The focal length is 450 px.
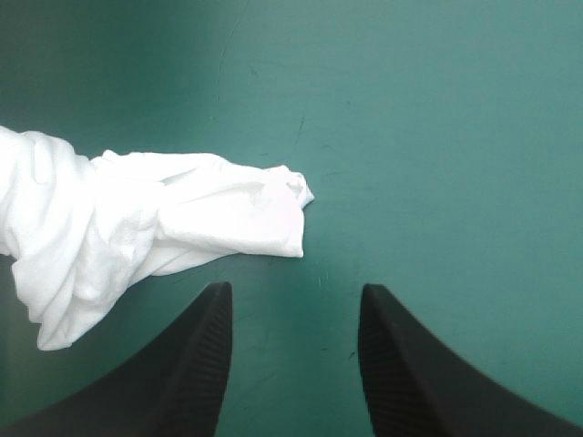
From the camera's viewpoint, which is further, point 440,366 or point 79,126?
point 79,126

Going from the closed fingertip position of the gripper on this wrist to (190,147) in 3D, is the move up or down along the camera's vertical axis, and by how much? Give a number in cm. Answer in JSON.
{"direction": "up", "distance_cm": 6.9}

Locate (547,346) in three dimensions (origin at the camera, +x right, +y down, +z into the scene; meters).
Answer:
(0.172, 0.100, 0.305)

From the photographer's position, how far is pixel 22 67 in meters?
0.34

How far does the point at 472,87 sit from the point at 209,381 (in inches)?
12.11

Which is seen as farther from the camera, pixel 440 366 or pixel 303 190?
pixel 303 190

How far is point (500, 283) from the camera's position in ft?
1.02

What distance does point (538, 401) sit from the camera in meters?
0.30

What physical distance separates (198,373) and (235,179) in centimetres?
23.1

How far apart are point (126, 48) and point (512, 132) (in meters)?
0.29

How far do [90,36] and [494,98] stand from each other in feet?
1.01

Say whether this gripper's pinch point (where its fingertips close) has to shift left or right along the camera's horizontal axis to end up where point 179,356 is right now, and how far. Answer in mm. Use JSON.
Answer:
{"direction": "left", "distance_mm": 21}

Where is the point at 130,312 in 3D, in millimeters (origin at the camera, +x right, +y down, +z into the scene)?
(-111, 80, 314)

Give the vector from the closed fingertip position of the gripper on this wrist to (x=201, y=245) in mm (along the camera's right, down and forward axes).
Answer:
(-62, 1, 186)

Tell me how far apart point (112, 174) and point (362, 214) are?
0.18 m

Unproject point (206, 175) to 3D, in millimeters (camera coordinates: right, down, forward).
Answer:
(-60, -16, 321)

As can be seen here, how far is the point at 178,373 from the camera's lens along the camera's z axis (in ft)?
0.25

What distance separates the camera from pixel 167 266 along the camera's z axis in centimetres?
30.9

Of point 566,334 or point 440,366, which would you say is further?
point 566,334

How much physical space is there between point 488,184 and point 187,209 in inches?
8.46

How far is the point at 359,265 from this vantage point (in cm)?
31.5

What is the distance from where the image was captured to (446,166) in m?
0.33

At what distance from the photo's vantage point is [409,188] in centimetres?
32.4

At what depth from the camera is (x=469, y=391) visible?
7.2cm

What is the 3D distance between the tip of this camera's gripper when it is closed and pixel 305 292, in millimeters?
194
